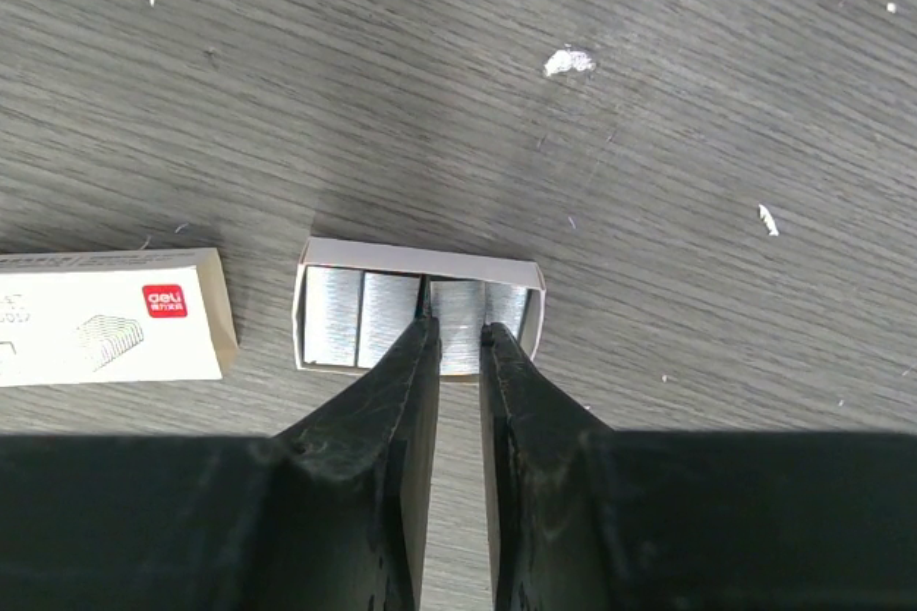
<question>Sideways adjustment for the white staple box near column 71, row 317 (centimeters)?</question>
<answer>8.3 cm to the left</answer>
